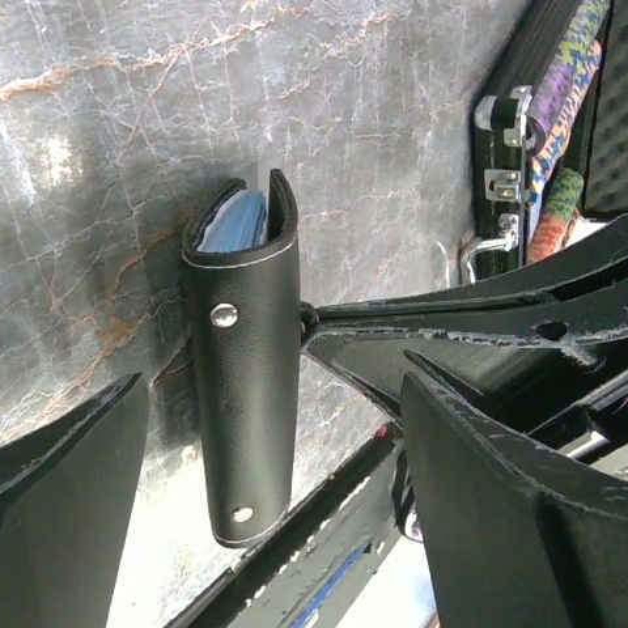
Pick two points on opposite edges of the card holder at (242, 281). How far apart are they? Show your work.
Actual size ~ 3.1 cm
Edge pixels: (194, 360), (299, 357)
Apparent size = sqrt((299 - 194)**2 + (360 - 357)**2) = 105 px
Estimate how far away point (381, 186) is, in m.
0.294
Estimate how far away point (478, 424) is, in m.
0.106
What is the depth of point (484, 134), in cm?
37.5
